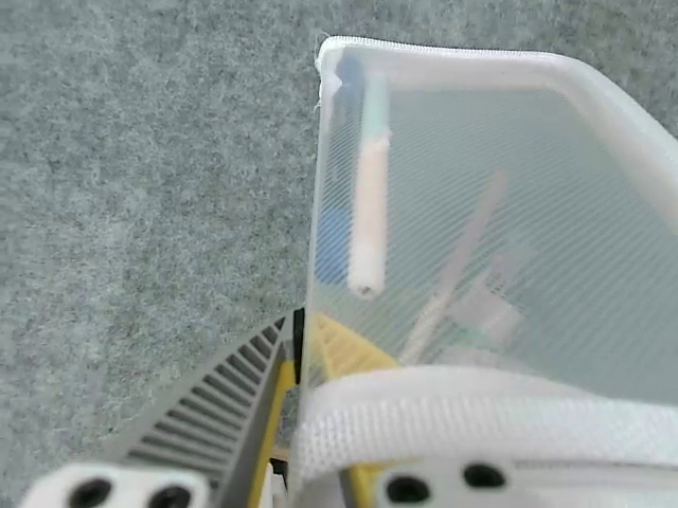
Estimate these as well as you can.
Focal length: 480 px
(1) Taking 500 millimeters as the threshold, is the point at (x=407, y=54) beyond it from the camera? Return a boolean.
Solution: false
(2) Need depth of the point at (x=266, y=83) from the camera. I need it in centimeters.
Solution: The point at (x=266, y=83) sits about 23.5 centimeters away.
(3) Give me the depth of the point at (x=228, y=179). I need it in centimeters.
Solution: I'd estimate 24.0 centimeters.
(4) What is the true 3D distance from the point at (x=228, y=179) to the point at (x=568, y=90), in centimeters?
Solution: About 16.0 centimeters.
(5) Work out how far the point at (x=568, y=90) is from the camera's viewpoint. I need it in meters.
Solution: Roughly 0.210 meters from the viewpoint.
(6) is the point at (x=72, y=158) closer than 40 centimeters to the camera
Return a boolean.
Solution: true
